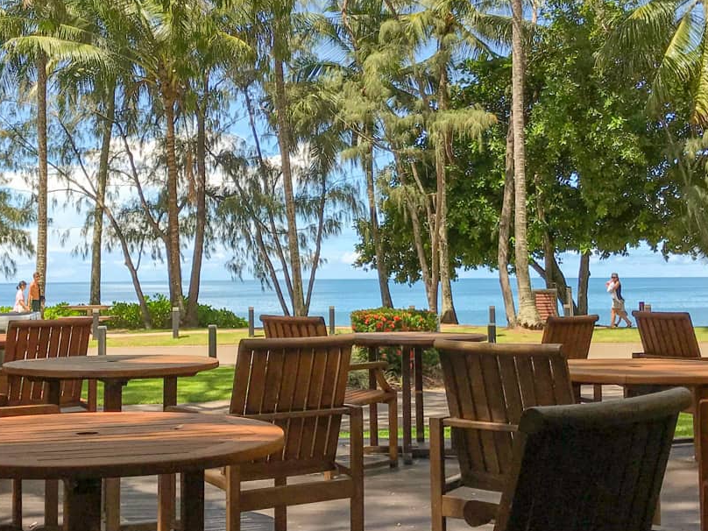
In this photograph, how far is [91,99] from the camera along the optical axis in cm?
2999

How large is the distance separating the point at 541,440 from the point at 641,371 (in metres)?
2.97

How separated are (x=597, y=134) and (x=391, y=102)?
5.93 meters

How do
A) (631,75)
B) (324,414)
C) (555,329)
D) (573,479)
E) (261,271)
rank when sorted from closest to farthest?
(573,479)
(324,414)
(555,329)
(631,75)
(261,271)

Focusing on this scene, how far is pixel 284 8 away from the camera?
11.6m

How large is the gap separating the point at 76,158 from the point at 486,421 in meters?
32.5

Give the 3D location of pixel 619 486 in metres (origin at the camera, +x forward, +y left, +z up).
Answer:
(2.01, -0.48, -0.40)

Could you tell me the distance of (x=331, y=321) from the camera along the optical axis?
17.0 m

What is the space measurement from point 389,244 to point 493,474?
30340 millimetres

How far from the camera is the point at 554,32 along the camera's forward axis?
28700 millimetres

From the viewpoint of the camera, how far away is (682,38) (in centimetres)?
2491

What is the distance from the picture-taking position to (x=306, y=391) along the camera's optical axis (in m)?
4.42

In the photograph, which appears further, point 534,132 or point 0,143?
point 0,143

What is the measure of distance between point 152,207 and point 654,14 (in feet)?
56.9

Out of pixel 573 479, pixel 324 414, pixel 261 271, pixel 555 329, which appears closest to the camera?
pixel 573 479

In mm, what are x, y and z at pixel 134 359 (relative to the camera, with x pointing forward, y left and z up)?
(5189, 1056, -451)

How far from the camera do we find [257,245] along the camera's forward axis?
115 ft

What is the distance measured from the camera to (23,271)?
36496 millimetres

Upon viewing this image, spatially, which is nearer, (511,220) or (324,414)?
(324,414)

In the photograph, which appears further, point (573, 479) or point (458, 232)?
point (458, 232)

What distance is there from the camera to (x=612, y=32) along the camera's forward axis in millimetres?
25076

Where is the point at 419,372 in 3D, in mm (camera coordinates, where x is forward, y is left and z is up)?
(7685, -453, -745)

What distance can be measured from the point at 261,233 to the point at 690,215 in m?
13.5
